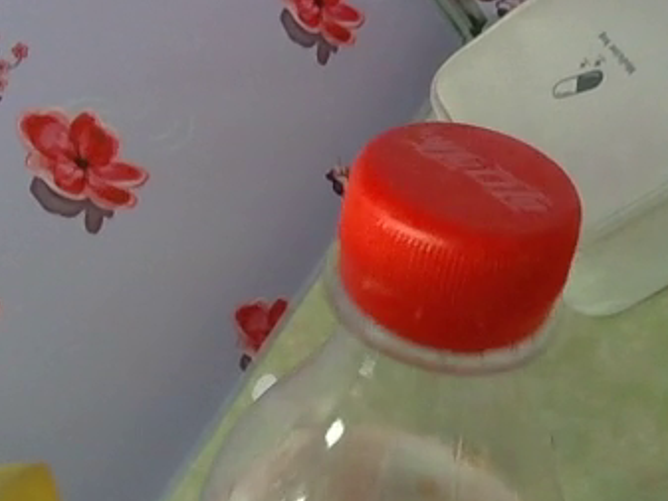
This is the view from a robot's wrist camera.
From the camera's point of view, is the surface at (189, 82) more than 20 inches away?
yes
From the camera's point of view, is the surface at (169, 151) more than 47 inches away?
no
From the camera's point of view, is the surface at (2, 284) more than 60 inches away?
no
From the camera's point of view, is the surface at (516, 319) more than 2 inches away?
yes
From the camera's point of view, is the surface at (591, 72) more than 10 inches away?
yes
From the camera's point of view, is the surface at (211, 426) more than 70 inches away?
no
